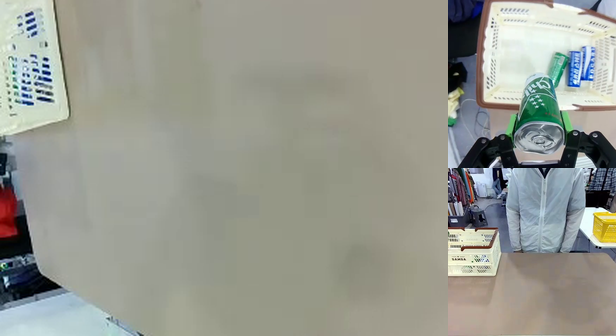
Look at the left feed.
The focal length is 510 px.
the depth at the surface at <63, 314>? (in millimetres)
Estimated at 2074 millimetres.
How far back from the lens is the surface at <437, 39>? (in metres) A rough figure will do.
It's about 0.30 metres away.
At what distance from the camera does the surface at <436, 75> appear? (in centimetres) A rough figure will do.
It's 30 centimetres away.
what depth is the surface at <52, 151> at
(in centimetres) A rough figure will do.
About 90 centimetres.
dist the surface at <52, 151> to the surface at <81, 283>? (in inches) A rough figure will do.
Roughly 10 inches in a straight line.
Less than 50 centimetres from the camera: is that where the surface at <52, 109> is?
No
